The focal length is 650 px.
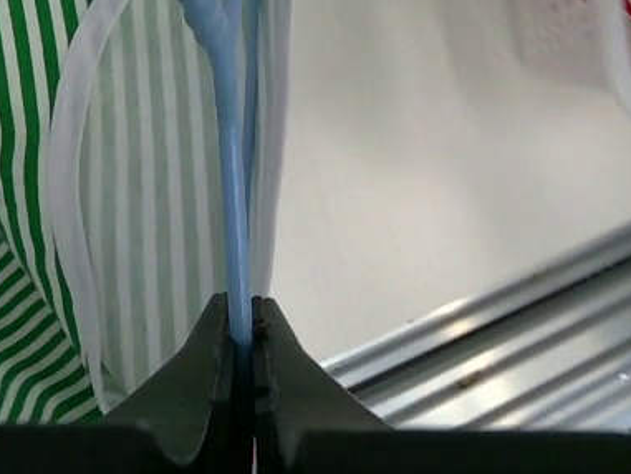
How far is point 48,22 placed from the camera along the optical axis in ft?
0.818

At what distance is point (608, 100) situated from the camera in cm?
44.8

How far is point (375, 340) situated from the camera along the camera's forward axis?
15.61 inches

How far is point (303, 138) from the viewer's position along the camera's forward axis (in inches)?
14.32

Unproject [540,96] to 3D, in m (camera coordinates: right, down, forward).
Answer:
(0.144, -0.090, 0.426)

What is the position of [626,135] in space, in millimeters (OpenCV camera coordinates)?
(212, -70, 458)

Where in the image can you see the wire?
(229,113)

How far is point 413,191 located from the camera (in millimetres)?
395

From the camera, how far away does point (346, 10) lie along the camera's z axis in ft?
1.199

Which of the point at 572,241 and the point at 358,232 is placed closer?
the point at 358,232

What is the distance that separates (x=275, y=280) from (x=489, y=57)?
192 millimetres

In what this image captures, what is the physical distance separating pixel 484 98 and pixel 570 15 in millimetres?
77

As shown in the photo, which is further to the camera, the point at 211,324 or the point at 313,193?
the point at 313,193

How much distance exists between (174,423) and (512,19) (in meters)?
0.396

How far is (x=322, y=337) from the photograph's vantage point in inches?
15.03

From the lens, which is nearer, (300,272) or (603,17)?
(603,17)

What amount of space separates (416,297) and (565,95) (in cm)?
16.7

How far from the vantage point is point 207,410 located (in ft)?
0.264
